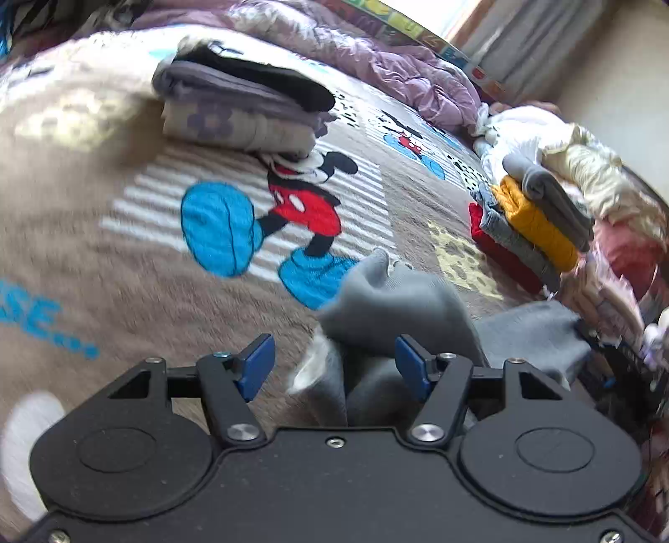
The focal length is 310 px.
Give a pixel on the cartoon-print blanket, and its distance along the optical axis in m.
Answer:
(105, 267), 0.178 m

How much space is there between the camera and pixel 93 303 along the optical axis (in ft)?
0.522

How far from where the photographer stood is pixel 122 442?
0.047m

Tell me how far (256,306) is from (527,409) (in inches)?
7.78

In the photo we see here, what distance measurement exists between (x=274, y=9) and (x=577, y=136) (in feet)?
4.218

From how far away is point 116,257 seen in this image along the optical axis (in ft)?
0.618

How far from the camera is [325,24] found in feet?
3.650

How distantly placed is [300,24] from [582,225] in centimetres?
125.8

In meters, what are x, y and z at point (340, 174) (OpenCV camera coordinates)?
(0.007, -0.136, 0.435)

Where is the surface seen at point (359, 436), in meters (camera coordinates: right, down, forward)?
(0.005, 0.036, 0.060)

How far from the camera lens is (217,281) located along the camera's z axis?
0.731 ft

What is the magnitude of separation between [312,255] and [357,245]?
6.7 centimetres

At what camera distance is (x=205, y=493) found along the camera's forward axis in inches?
1.60

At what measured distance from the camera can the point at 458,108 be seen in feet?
4.080

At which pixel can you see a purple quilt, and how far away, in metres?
[376,54], 1.170 metres

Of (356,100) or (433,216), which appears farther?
(356,100)

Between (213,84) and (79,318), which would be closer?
(79,318)

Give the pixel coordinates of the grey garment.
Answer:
(402, 305)

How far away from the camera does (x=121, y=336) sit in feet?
0.520

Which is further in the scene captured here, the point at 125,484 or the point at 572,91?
the point at 572,91
